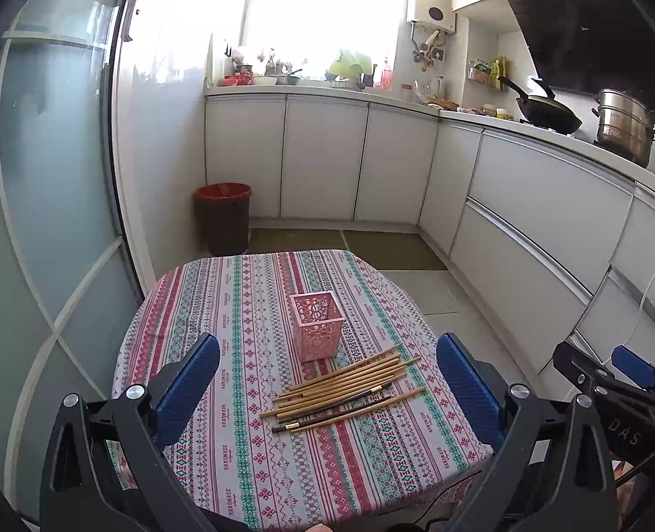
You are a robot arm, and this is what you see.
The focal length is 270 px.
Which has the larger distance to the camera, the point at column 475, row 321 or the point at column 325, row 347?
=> the point at column 475, row 321
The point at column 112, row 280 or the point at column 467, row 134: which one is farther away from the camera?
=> the point at column 467, row 134
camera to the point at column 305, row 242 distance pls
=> 53.5 inches
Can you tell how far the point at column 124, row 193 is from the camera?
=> 15.0 inches
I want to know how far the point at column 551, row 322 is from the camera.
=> 23.2 inches
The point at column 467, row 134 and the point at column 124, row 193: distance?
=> 49.3 inches
